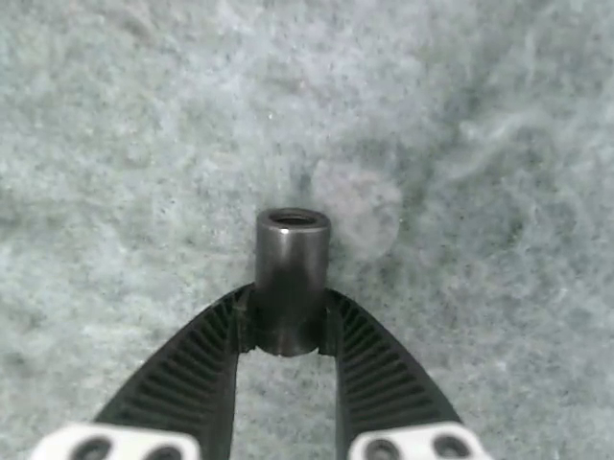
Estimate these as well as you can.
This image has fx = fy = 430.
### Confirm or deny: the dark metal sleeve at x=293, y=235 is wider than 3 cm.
No.

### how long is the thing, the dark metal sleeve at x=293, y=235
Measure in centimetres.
Approximately 4.1 cm.

